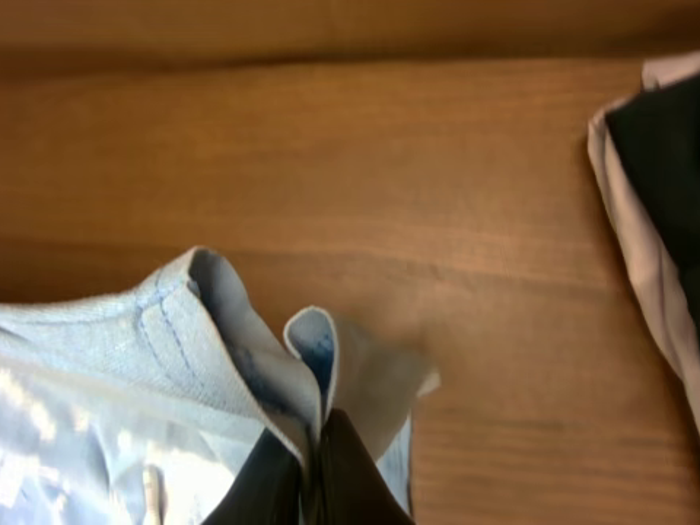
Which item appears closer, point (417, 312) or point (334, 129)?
point (417, 312)

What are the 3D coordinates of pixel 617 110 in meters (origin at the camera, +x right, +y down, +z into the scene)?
(0.147, -0.084, 0.271)

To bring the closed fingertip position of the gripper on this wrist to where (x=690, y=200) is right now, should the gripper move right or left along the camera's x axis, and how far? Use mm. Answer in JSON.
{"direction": "right", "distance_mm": 171}

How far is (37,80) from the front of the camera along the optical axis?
1.421 feet

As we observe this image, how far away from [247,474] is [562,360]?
0.977 ft

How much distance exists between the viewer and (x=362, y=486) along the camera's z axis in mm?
62

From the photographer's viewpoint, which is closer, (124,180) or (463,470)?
(463,470)

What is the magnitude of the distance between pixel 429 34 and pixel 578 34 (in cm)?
10.1

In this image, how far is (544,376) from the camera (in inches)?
12.56

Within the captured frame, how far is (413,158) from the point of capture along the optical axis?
14.12 inches

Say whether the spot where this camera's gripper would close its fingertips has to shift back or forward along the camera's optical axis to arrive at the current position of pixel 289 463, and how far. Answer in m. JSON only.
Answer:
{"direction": "back", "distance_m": 0.025}

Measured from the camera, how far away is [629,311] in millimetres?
317

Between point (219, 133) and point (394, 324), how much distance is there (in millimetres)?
214

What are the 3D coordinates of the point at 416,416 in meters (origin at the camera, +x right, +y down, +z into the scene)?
(0.045, 0.105, 0.327)

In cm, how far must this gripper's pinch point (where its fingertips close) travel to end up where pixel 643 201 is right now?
24.6

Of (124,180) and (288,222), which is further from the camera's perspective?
(124,180)

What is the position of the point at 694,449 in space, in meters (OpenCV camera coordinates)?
(0.205, 0.112, 0.299)

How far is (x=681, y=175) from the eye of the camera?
0.801 feet

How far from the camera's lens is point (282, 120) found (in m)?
0.38

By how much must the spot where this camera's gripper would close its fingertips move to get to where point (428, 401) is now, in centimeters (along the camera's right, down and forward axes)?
(6.1, 6.0, 23.3)

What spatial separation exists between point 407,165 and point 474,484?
225mm

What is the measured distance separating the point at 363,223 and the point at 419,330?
0.287 feet

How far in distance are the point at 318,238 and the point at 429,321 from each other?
10.2cm

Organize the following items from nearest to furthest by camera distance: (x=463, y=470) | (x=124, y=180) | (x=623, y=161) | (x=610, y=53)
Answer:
(x=623, y=161), (x=463, y=470), (x=610, y=53), (x=124, y=180)

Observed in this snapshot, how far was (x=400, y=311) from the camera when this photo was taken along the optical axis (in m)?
0.34

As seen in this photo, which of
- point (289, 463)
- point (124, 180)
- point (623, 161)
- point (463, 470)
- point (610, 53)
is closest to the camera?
point (289, 463)

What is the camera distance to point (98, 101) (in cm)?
41.8
